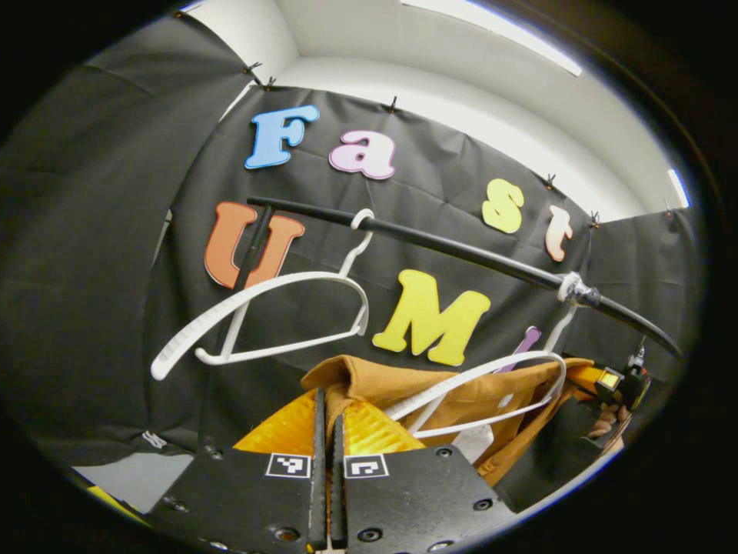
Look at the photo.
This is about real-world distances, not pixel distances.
Measure how far point (149, 255) and point (372, 324) are from each other.
Answer:
About 75.5 centimeters
How far back from the lens is point (372, 324)?
Answer:
About 69.9 centimeters
How far is point (149, 255) from me, looking through this camera?
Answer:
About 55.8 centimeters
depth from camera for point (277, 231)
Answer:
About 66.1 centimeters
How far away from the viewer does point (486, 141) sit?
Answer:
About 77.2 centimeters
I want to know how far point (157, 395) is from the camera.
Answer:
About 57.4 centimeters
I want to know how far point (206, 348) is from the camera.
Answer:
About 62.0 centimeters
Can you measure point (206, 348) to point (277, 231)?
Answer:
About 47.1 centimeters
